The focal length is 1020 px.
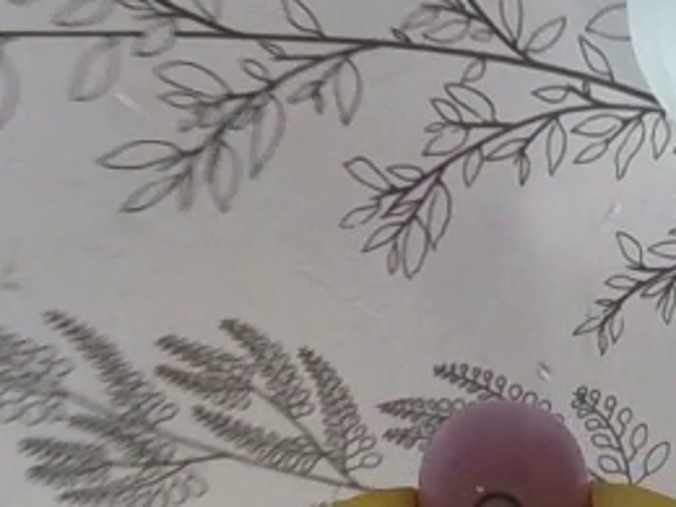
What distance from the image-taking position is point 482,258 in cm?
12.1

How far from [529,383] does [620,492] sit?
3.9 centimetres

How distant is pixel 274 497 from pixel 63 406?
0.027 m

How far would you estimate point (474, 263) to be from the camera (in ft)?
0.397

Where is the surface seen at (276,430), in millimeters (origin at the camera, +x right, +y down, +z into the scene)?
(-7, 21, 124)

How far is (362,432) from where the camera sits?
126 millimetres

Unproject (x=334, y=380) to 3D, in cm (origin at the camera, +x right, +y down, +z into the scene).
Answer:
(0.0, 1.5, 12.3)

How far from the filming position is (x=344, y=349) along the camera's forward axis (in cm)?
12.2

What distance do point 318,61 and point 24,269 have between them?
3.9 centimetres

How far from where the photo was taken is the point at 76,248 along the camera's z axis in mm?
116

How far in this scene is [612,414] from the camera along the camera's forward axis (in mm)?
128

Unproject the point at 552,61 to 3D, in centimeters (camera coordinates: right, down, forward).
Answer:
(2.5, -2.2, 11.5)

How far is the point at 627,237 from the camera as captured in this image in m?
0.122

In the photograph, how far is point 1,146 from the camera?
112mm

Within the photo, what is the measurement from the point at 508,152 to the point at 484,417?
4.1cm

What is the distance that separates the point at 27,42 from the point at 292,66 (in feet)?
0.090

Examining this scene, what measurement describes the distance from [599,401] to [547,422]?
0.143 feet

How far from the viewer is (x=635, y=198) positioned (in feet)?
0.395
